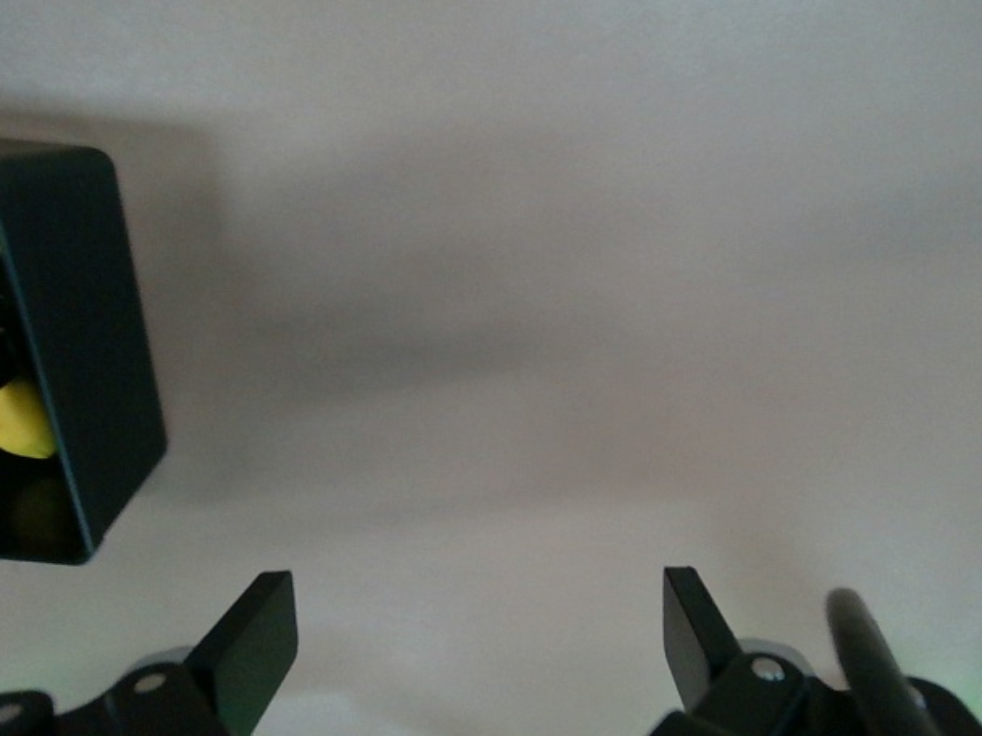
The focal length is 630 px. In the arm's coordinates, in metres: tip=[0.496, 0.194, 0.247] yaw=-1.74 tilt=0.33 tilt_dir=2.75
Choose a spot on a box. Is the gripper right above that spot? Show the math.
Box: at (81, 381)
Where the gripper would land: (529, 278)
Gap right in the image ≈ -0.246 m
Gap up in the image ≈ -0.038 m
Image right, in the arm's axes = (cos(yaw), sin(yaw)) = (cos(-1.74), sin(-1.74)) = (-0.168, -0.986)
Image up, in the arm's axes = (-sin(yaw), cos(yaw)) = (0.986, -0.168)
Move = gap right × image right + gap up × image up = -0.246 × (-0.168, -0.986) + (-0.038) × (0.986, -0.168) = (0.004, 0.249) m
Target = tip + move = (0.496, 0.194) + (0.004, 0.249) = (0.500, 0.443) m
Length of the move = √(0.004² + 0.249²) = 0.249 m
Lined up (within 0.02 m)? 0.249 ≥ 0.02, so no
